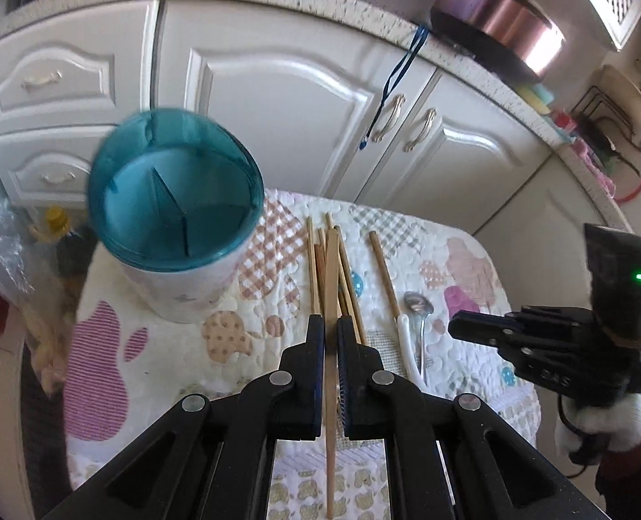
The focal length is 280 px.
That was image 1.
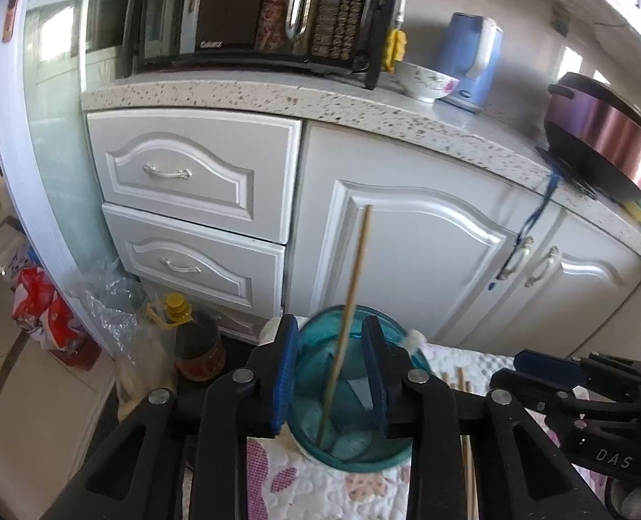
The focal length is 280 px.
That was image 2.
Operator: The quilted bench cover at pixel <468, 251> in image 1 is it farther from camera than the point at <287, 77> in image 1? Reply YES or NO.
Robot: YES.
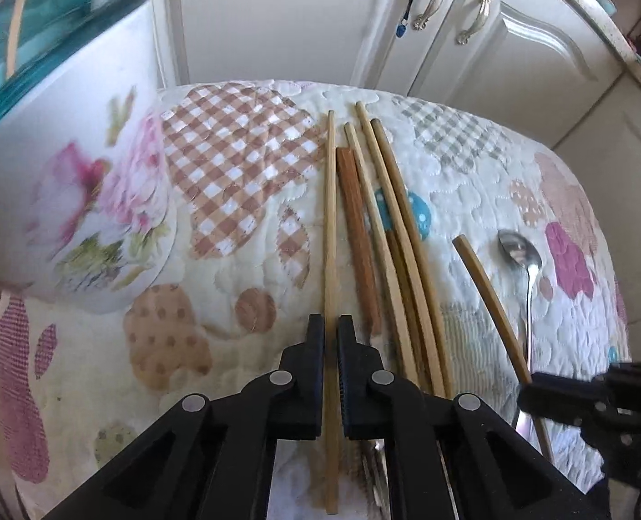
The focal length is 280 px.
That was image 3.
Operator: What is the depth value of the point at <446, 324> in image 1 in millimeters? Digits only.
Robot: 336
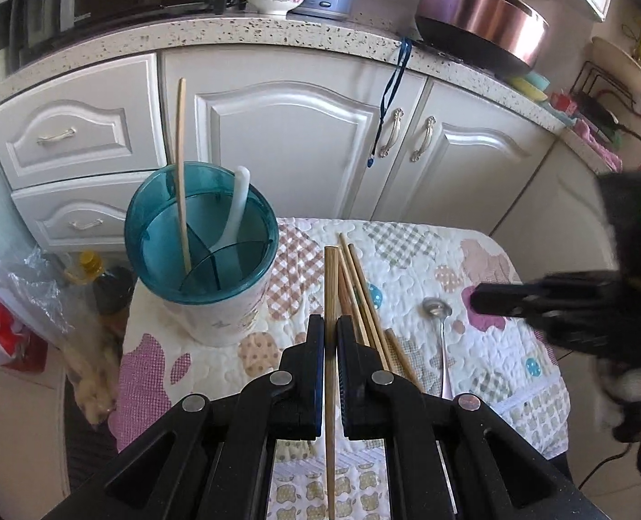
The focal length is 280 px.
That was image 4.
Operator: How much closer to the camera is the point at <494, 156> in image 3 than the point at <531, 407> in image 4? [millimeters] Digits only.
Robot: 57
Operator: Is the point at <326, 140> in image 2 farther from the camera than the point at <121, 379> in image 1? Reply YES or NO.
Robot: YES.
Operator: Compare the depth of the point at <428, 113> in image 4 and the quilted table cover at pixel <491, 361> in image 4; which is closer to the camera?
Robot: quilted table cover at pixel <491, 361> in image 4
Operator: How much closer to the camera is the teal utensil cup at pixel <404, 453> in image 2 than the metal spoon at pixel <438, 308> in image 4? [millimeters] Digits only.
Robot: 190
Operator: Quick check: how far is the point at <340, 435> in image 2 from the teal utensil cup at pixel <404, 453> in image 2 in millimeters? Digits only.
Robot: 50
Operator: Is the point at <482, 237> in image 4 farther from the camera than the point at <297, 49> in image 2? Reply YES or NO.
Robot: YES.
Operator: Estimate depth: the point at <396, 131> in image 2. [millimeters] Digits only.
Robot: 321
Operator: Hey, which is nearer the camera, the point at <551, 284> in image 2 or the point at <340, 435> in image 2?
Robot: point at <340, 435> in image 2
